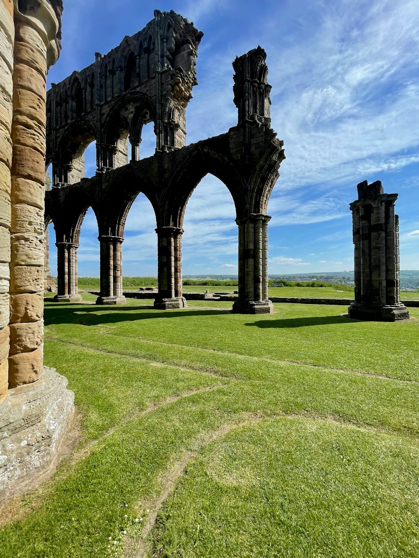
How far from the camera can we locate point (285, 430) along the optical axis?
2551mm

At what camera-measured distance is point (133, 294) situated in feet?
63.3

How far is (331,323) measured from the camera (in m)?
8.26

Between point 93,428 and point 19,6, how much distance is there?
191 inches

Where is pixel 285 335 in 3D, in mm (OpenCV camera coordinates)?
(2082, 1537, 6668)

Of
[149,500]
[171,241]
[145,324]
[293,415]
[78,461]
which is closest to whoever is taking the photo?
[149,500]

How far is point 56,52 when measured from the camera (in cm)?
347

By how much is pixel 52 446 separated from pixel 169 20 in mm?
21188

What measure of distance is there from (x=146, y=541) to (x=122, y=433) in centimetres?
115

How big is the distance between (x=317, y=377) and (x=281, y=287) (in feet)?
76.4

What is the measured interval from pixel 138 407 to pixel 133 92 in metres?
18.8

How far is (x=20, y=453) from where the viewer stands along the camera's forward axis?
2006 mm

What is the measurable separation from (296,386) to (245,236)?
8.46 m

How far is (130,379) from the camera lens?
12.6 feet

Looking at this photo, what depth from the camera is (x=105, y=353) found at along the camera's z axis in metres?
5.22

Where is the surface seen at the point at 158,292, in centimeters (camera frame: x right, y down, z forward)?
(-282, 77, 1350)

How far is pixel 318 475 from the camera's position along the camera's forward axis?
1.98 meters

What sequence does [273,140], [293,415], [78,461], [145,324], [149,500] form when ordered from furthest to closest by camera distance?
[273,140] > [145,324] > [293,415] > [78,461] > [149,500]

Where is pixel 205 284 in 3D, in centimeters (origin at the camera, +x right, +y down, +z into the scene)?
(-58, 79, 3541)

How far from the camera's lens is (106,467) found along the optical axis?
207cm

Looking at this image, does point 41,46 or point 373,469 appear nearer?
point 373,469

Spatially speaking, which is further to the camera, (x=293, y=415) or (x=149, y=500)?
(x=293, y=415)

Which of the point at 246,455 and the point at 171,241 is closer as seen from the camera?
the point at 246,455
